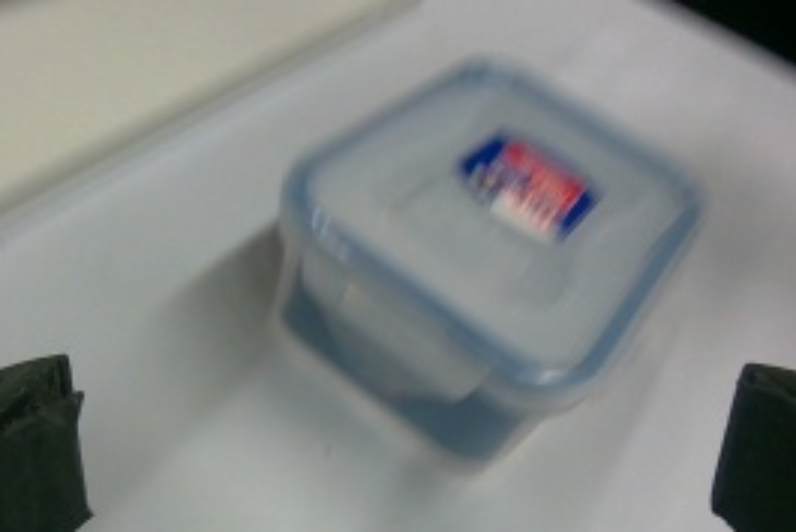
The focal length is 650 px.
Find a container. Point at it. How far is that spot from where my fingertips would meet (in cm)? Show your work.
Where the fingertips would meet: at (392, 404), depth ~ 11.4 cm
Container: at (488, 247), depth ~ 16.2 cm
Ahead = object depth - fingertip depth = 16.2 - 11.4 = 4.8 cm
Right of the fingertips ~ 2.8 cm
Down from the fingertips ~ -3.6 cm
Distance = sqrt(ahead**2 + right**2 + down**2) = sqrt(4.8**2 + 2.8**2 + (-3.6)**2) = 6.6 cm
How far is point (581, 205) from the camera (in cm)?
18.2
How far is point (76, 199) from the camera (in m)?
0.207
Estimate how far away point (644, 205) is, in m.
0.191
